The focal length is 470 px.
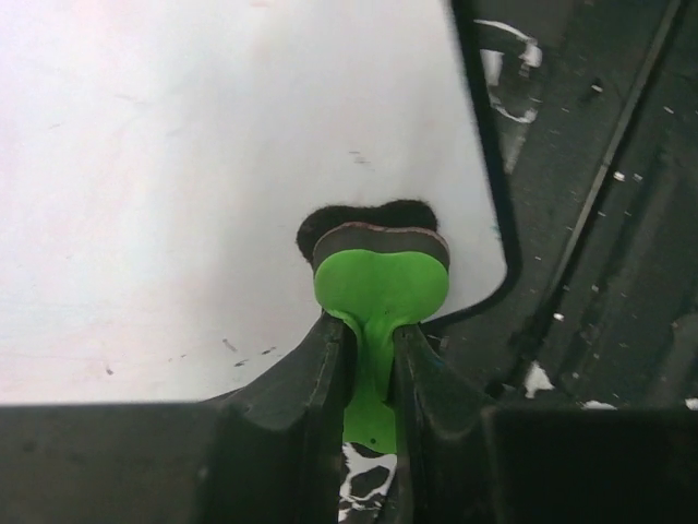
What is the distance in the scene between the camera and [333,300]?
12.7cm

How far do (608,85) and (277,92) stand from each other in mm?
118

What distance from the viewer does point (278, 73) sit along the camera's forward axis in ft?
0.359

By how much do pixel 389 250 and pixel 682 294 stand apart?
0.376 feet

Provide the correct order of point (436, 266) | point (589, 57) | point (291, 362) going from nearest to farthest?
point (291, 362)
point (436, 266)
point (589, 57)

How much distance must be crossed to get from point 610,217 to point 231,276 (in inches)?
5.18

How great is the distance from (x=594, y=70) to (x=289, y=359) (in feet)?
0.466

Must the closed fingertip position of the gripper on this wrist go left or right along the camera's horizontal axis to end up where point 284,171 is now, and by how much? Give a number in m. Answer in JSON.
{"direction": "left", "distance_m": 0.023}

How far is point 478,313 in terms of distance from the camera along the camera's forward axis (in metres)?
0.171

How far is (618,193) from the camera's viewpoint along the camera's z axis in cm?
16.1

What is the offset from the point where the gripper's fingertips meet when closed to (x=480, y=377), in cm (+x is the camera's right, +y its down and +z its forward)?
(4.3, 2.4, 2.5)

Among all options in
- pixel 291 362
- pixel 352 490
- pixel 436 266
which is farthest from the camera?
pixel 352 490

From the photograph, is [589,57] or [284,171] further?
[589,57]

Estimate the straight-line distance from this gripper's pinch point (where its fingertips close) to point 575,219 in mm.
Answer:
84

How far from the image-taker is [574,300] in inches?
6.57

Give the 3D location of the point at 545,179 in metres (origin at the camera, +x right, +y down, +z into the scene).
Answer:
(0.070, -0.029, 0.163)

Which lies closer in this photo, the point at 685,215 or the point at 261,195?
the point at 261,195

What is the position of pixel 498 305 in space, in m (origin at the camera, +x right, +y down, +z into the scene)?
(0.055, 0.016, 0.170)

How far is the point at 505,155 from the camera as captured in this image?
0.164 metres

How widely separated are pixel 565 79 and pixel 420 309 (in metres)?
0.100

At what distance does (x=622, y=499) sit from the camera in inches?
1.13

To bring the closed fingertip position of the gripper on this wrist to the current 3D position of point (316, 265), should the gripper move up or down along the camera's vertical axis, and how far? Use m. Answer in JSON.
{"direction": "up", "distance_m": 0.018}

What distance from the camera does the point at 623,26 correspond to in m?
0.155

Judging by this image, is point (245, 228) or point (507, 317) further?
point (507, 317)

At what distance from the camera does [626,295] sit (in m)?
0.163

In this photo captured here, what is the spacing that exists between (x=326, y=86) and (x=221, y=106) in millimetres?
25

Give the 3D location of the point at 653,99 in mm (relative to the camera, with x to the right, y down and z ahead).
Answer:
(105, -56, 156)
